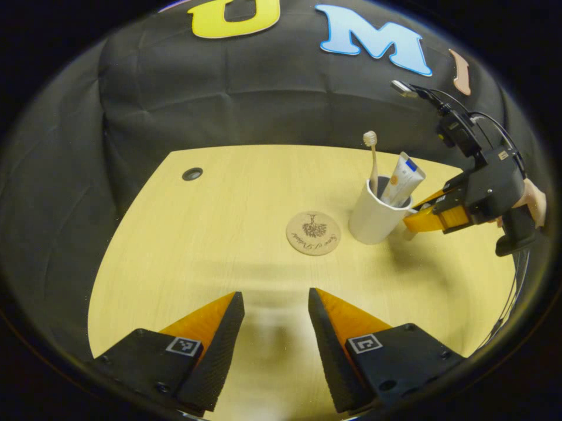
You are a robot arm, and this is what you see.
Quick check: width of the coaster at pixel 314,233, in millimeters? Somewhere near 105 millimeters.
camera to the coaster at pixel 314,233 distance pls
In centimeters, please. Maybe 34.1 centimeters.
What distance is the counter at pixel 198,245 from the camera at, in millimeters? Somewhere near 337 millimeters.
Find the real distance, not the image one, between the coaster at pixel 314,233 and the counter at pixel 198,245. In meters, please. Around 0.222 meters.
